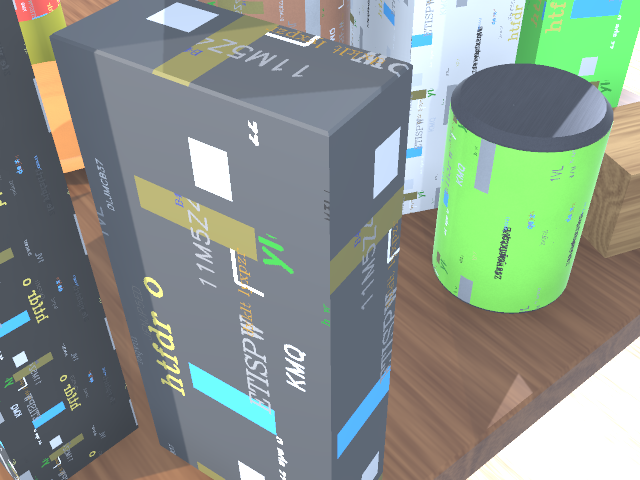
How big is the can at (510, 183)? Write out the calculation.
Actual size ~ 12.6 cm
Edge pixels: (476, 306), (544, 65)
Apparent size = sqrt((544 - 476)**2 + (306 - 65)**2) = 250 px
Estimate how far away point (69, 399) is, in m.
0.302
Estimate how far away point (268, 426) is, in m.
0.266
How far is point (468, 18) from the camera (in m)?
0.382
